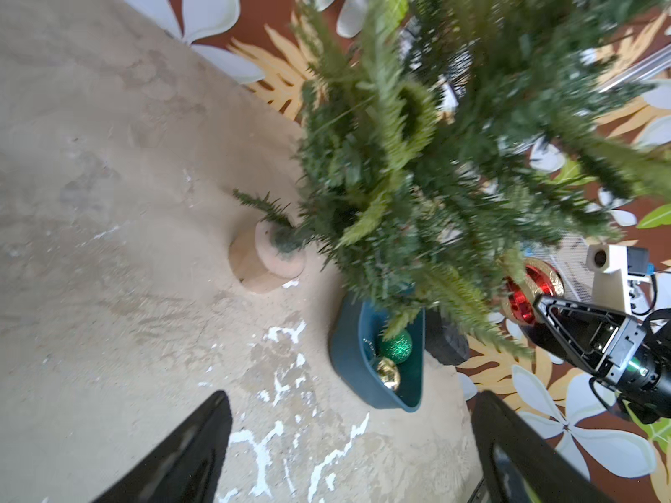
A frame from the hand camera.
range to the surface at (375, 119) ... 14 centimeters.
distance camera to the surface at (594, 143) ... 14 centimeters.
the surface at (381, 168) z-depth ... 16 centimeters.
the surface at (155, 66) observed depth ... 36 centimeters.
